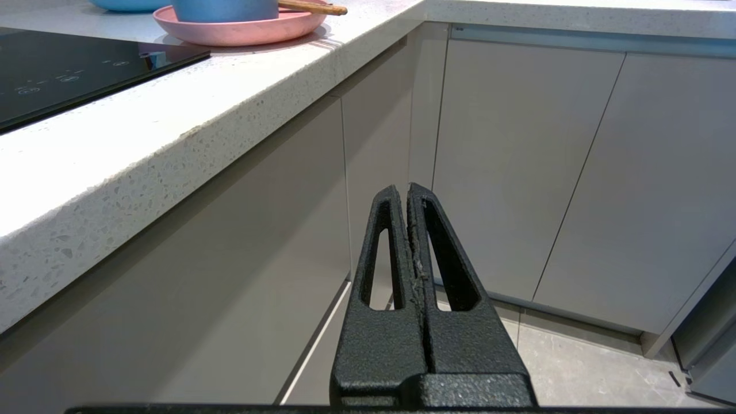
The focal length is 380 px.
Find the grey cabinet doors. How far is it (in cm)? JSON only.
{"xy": [517, 173], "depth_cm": 84.0}
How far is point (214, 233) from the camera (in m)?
0.316
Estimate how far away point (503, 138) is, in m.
0.805
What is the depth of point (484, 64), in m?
0.736
